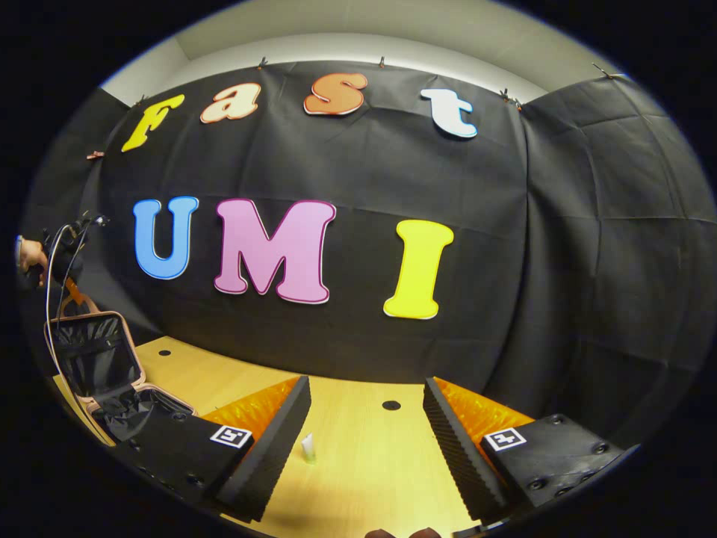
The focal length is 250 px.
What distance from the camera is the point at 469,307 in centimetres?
65.4

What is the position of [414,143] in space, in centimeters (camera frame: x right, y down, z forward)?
(16.9, -44.0, 62.6)

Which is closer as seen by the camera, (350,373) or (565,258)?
(565,258)

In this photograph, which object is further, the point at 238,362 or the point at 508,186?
the point at 238,362

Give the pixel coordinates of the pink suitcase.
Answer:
(134, 410)

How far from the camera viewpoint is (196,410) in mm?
419

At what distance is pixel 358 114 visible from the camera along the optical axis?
2.026 ft

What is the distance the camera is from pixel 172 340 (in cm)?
79.6

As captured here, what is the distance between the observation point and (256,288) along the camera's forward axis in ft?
2.120

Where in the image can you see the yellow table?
[366,462]

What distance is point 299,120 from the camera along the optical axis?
2.022ft

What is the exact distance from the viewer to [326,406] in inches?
22.18

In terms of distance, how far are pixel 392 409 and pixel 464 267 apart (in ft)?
1.663

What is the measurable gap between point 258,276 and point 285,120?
0.575 metres

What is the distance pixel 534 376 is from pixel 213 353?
1.162 metres

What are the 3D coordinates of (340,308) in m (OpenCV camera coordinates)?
(-0.049, 0.123, 0.651)

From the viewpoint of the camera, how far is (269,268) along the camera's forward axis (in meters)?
0.637

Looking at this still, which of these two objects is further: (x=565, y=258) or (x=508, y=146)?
(x=508, y=146)

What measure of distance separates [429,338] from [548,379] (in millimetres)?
432
